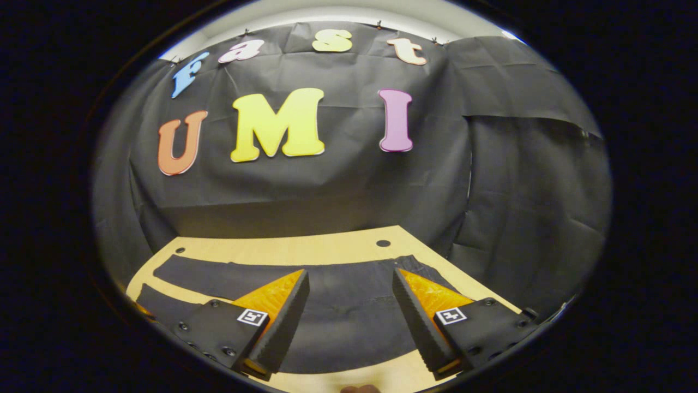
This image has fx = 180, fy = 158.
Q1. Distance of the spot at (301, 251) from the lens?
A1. Approximately 58.1 centimeters

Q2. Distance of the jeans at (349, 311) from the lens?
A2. Approximately 28.2 centimeters

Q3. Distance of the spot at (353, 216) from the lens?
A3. Approximately 73.7 centimeters

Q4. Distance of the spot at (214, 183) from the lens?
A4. Approximately 53.1 centimeters

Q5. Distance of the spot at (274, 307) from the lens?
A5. Approximately 7.7 centimeters

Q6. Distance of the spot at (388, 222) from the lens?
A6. Approximately 80.1 centimeters

